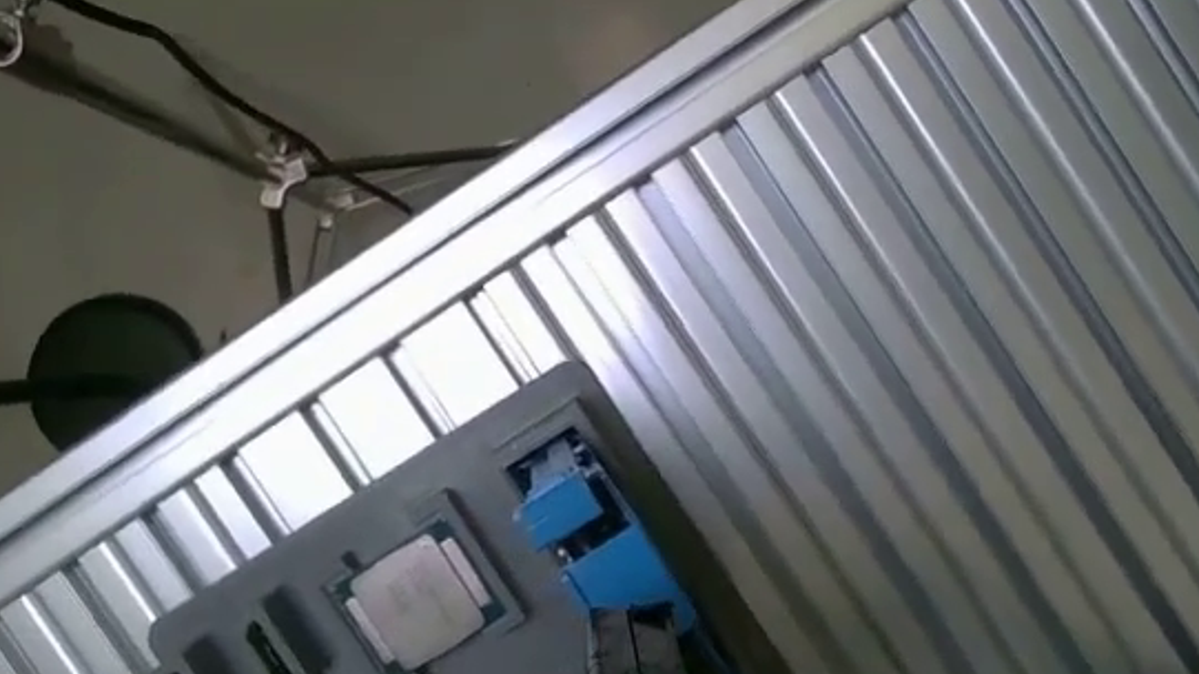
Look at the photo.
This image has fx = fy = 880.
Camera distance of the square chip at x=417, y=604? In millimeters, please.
331 millimeters
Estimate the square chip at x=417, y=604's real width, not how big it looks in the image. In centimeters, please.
4.7 centimeters
